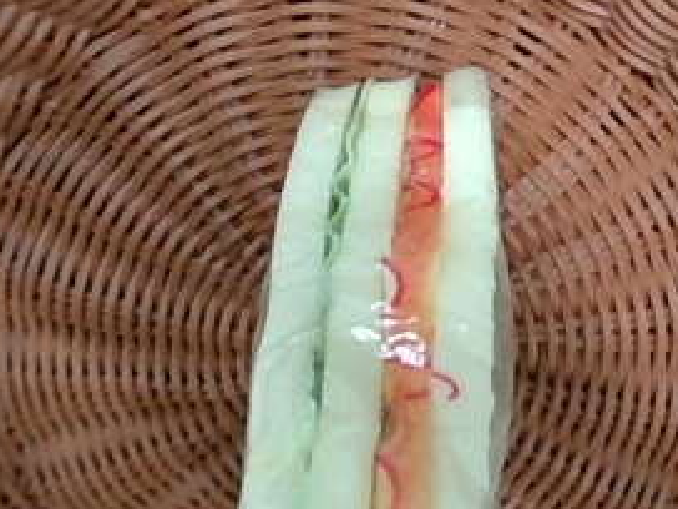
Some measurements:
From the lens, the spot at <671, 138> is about 258 mm away.
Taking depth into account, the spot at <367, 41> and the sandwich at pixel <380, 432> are 123 mm apart.
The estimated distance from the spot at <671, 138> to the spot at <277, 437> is 139 mm.
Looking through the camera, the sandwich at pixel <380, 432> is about 190 mm away.
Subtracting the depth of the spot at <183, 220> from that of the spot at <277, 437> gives -91 mm.
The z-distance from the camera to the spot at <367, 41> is 269 mm.
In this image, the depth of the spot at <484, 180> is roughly 219 mm.
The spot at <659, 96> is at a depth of 255 mm.
